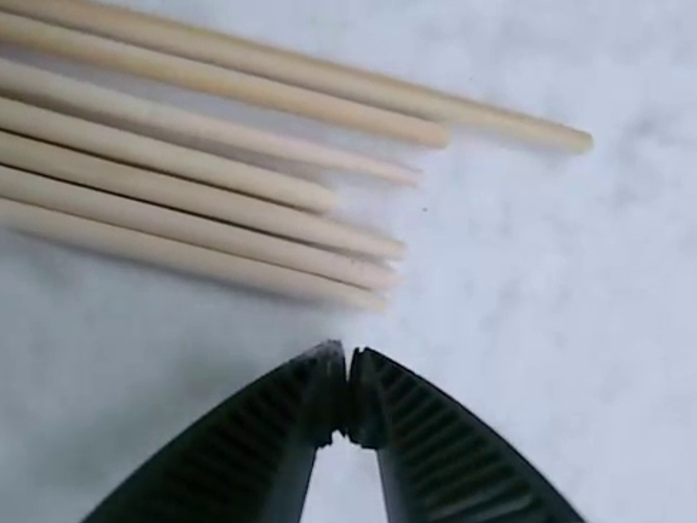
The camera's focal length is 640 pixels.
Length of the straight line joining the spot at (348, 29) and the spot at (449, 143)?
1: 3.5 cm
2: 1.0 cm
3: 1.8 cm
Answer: 1
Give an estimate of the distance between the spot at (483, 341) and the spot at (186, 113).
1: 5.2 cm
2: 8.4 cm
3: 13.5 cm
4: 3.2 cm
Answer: 2
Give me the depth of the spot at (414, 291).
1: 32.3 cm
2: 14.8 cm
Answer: 2
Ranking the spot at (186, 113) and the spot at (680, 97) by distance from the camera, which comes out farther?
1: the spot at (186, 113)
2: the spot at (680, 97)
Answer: 2
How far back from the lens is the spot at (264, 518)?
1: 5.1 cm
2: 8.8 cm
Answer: 2
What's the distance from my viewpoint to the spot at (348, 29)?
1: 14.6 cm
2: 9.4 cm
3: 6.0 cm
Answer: 1
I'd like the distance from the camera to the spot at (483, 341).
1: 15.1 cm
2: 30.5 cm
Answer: 1
